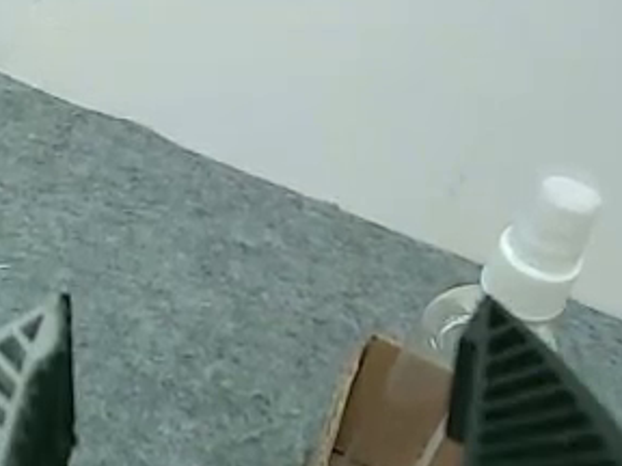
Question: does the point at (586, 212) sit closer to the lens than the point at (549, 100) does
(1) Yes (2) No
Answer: 1

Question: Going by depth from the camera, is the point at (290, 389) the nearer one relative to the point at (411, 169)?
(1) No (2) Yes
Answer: 2

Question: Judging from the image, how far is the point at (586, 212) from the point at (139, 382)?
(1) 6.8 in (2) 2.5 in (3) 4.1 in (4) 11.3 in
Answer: 1

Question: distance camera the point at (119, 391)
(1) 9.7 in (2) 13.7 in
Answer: 2

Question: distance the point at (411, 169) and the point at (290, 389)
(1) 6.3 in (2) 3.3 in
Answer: 1

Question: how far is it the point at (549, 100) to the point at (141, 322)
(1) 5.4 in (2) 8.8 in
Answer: 2

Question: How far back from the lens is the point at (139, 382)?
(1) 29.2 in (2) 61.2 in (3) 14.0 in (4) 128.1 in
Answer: 3

